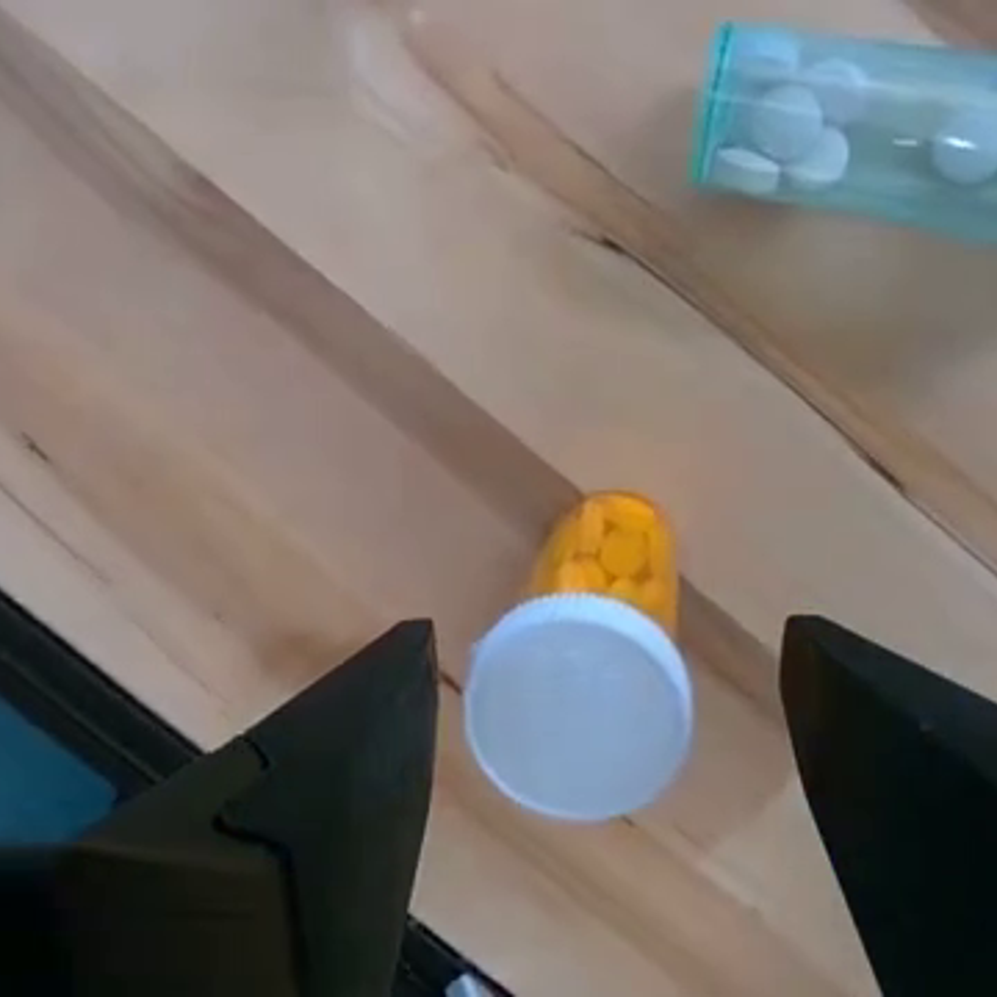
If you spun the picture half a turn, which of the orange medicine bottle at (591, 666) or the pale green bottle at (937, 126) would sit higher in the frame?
the orange medicine bottle
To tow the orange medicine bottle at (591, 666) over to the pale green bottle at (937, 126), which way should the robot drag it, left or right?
right
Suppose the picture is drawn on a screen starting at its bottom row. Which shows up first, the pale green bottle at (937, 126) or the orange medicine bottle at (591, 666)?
the orange medicine bottle
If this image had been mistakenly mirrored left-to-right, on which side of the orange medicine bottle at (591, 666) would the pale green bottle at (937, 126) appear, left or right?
left
